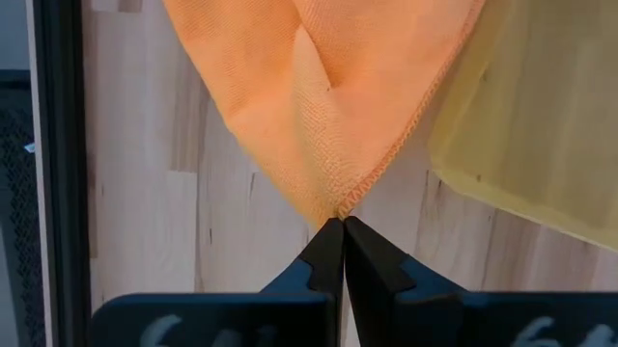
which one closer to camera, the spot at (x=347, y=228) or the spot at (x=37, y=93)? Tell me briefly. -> That would be the spot at (x=347, y=228).
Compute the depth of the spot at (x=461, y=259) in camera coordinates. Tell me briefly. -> 237 mm from the camera.
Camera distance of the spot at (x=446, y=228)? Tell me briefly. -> Somewhere near 234 mm.
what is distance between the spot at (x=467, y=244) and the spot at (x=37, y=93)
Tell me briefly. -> About 344 mm.
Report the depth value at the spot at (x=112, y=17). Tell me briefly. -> It's 233 mm away.
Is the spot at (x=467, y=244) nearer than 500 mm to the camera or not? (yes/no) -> Yes
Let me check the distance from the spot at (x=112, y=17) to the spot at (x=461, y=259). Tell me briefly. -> About 321 mm.
